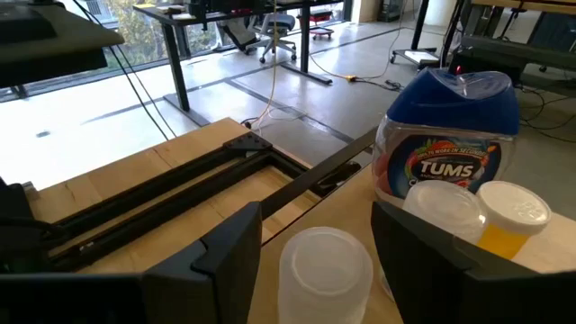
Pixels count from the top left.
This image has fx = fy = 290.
Operator: Could you tell me how far to the left or right the pale translucent cap located at [518, 211] is from the fingers? Spell it out.
Robot: right: eight centimetres
Operator: fingertips to the pale translucent cap located at [518, 211], forward component along the gripper's pointing direction only? Spell it out.
Robot: one centimetre
Operator: Work out how far left or right the blue-topped bottle is from the claw. Spell it out.
Robot: right: seven centimetres
Operator: What's the along-axis gap between the gripper tips and the blue-topped bottle? Spell it out.
Robot: six centimetres
